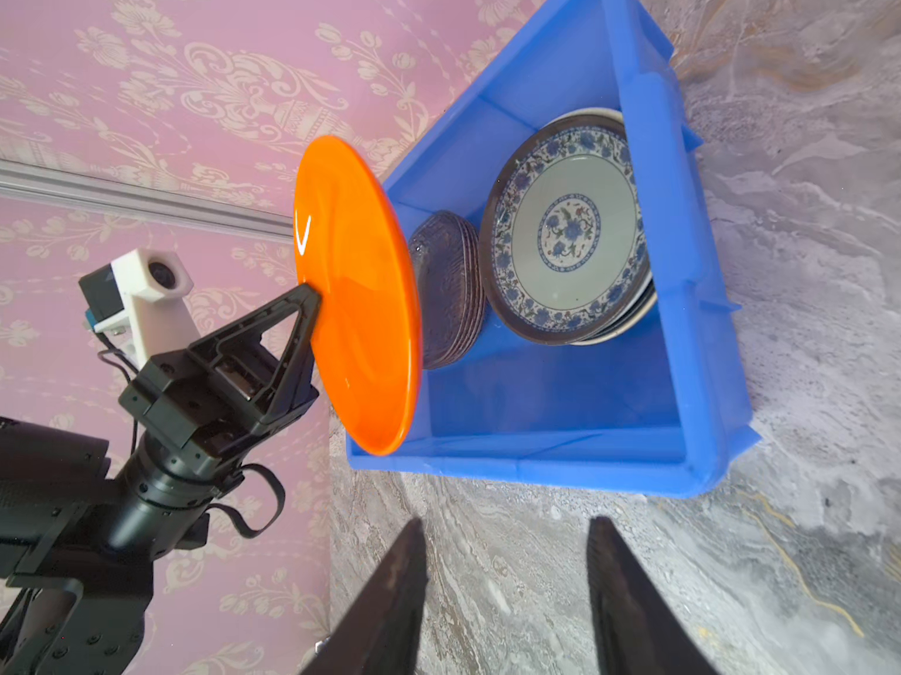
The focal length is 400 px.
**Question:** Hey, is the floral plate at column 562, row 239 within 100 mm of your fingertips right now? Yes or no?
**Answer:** No.

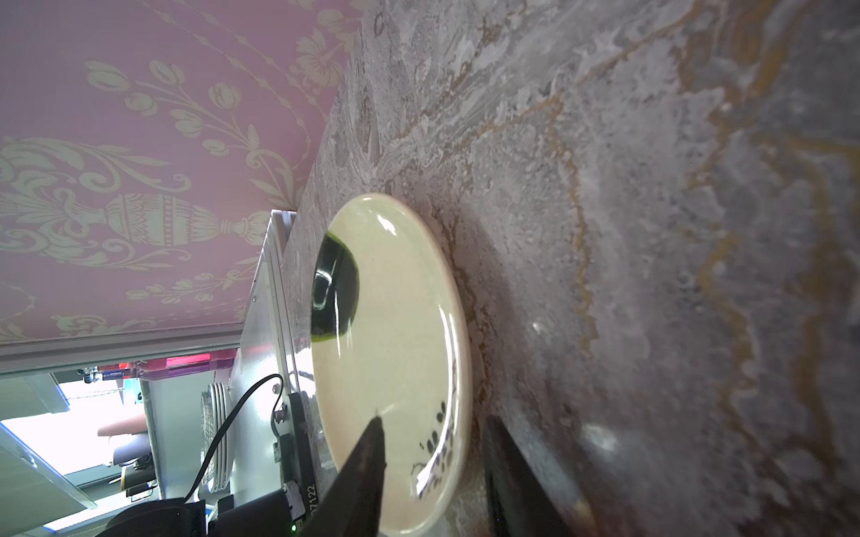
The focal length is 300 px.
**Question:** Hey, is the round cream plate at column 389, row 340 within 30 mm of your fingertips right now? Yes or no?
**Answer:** No.

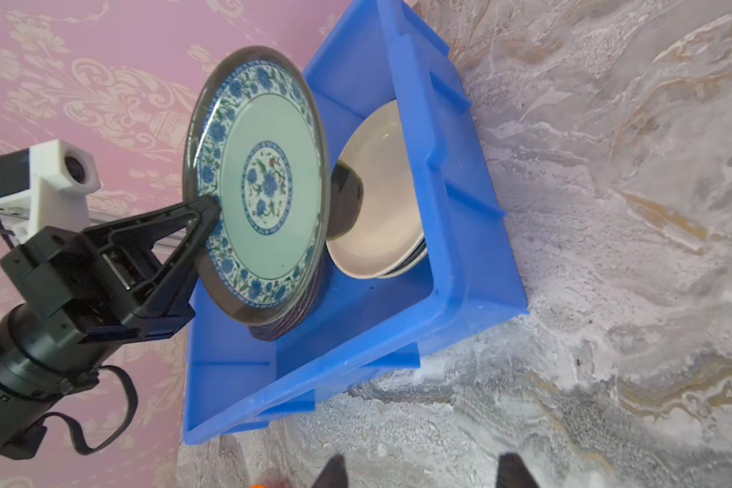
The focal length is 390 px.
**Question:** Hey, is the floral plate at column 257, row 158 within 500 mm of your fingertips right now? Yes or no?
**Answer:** Yes.

